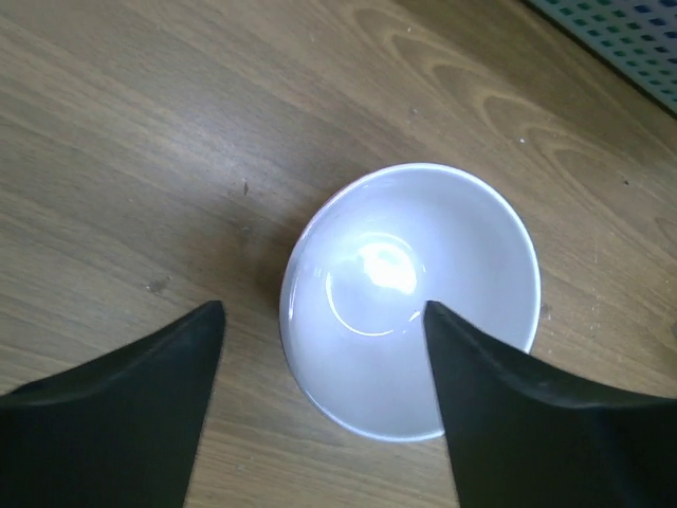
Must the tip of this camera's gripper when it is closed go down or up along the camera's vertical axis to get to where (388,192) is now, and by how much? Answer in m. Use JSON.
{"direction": "up", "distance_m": 0.047}

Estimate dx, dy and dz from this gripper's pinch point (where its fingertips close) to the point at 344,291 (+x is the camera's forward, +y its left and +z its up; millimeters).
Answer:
(62, -8, 2)

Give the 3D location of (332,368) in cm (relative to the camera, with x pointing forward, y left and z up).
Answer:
(19.4, 0.4, -5.1)

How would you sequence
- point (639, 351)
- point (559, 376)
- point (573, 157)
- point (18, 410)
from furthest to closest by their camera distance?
point (639, 351)
point (573, 157)
point (559, 376)
point (18, 410)

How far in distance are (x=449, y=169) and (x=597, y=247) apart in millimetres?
164

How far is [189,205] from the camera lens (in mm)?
201

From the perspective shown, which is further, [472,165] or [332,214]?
[472,165]

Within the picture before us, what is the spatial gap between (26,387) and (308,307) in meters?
0.12

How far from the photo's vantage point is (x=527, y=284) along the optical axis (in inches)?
7.21

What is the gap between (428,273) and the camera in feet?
0.71

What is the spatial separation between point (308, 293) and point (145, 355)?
10.4 cm

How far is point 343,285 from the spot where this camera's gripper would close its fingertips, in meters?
0.06

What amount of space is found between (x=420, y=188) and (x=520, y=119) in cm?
10.8

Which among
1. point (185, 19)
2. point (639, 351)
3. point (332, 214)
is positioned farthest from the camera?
point (639, 351)

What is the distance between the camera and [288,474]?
9.07 inches

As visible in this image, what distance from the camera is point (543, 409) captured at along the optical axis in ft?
0.20

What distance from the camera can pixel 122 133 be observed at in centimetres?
19.0

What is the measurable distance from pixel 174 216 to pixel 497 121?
0.609ft

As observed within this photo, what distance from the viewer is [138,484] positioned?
86 mm

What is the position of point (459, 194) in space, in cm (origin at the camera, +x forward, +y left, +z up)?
(17.7, -5.1, 2.8)

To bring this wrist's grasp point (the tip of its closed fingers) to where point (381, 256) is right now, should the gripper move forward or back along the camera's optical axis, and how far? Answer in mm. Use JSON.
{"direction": "forward", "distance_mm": 62}

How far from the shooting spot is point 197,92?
196mm

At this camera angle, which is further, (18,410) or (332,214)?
(332,214)

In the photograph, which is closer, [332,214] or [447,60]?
[332,214]

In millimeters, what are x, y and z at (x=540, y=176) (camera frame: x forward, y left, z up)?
(250, -121, 50)

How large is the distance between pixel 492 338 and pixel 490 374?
2.3 cm

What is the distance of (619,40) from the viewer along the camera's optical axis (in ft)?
0.71
